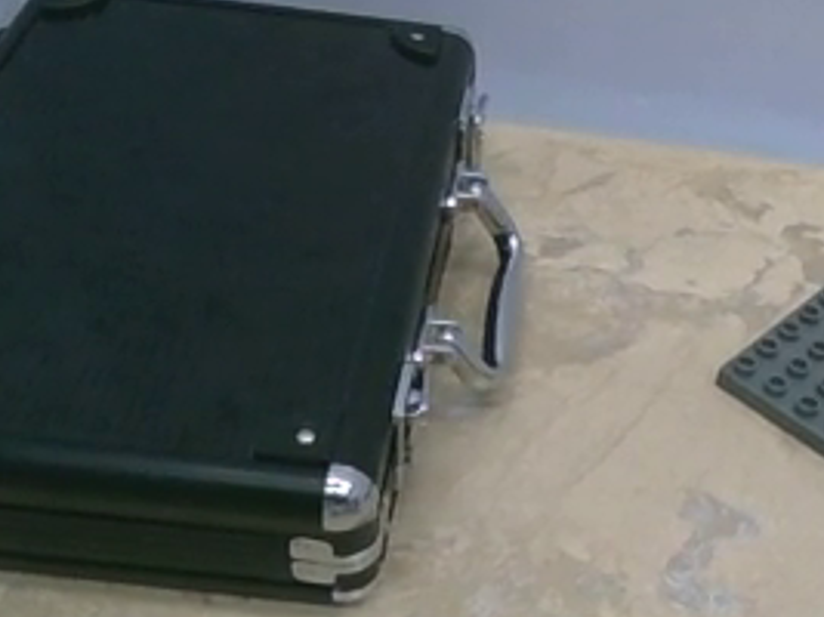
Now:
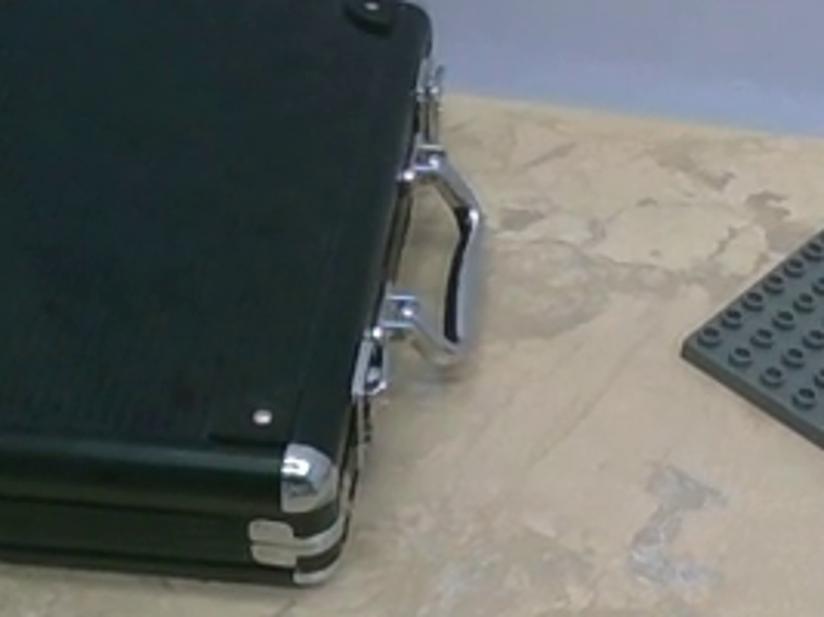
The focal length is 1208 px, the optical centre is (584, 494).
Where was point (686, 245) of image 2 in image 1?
[723, 274]
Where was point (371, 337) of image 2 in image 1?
[412, 361]
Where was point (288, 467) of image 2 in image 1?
[330, 486]
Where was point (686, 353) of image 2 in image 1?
[722, 381]
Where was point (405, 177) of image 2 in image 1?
[448, 203]
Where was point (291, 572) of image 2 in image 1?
[330, 590]
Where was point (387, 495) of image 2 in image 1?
[424, 516]
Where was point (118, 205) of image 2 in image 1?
[168, 227]
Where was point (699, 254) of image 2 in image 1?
[735, 284]
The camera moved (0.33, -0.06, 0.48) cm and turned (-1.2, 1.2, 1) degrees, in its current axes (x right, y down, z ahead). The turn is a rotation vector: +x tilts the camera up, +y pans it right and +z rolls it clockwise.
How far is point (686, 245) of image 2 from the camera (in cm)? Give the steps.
In image 1: (723, 274)
Lens distortion: small
Corrected for the turn = (723, 274) rotated by (1.2, -1.2, -1) degrees = (694, 246)
Shift in x = 694 − 686 = 8 px, too small to triangulate
Depth by eye ≈ 55.1 cm
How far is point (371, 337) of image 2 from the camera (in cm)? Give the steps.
In image 1: (412, 361)
Lens distortion: small
Corrected for the turn = (412, 361) rotated by (1.2, -1.2, -1) degrees = (383, 338)
Shift in x = 383 − 371 = 12 px
Pixels from centre = 383 − 584 = -201 px
Depth = (focal length × move right − pixels from centre × move ahead) / shift = (1208 × 0.33 − (-201) × 0.48) / 12 = (398.64 − (-96.48)) / 12 = 495.12 / 12 = 41.3 cm
